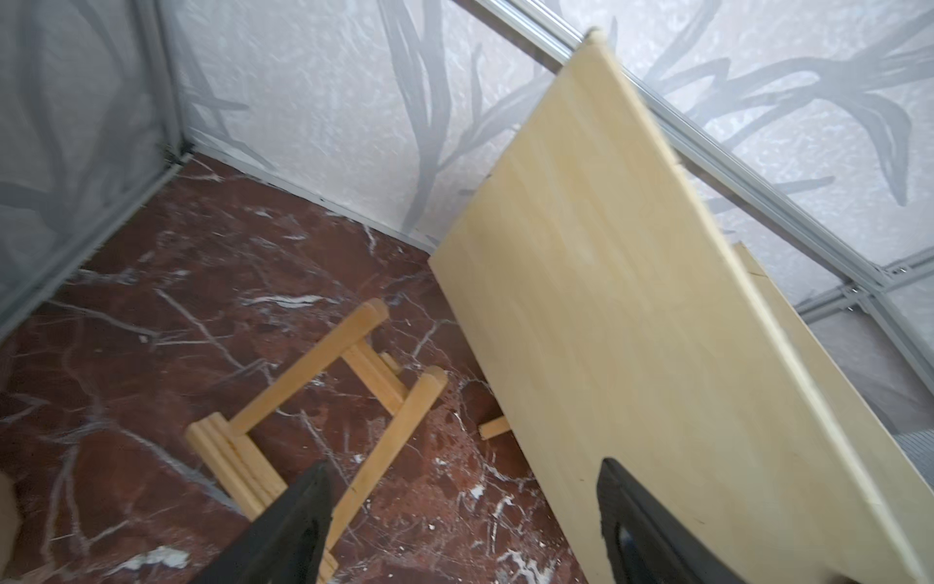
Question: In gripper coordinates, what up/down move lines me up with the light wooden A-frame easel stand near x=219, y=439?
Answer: The gripper's vertical error to the light wooden A-frame easel stand near x=219, y=439, expressed in its own frame, is 18.2 cm down.

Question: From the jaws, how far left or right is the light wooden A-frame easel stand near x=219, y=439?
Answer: 24.3 cm left to line up with the light wooden A-frame easel stand near x=219, y=439.

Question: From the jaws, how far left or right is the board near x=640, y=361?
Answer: 11.9 cm right to line up with the board near x=640, y=361.

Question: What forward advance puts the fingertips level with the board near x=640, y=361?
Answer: 11.5 cm along the approach axis.

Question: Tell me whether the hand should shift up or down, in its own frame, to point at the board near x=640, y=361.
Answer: For pointing at the board near x=640, y=361, the required vertical shift in the gripper frame is down.

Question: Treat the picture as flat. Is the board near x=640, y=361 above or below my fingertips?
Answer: The board near x=640, y=361 appears above the fingertips in the picture.

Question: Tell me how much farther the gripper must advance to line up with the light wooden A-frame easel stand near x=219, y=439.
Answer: 16.5 cm in the pointing direction.

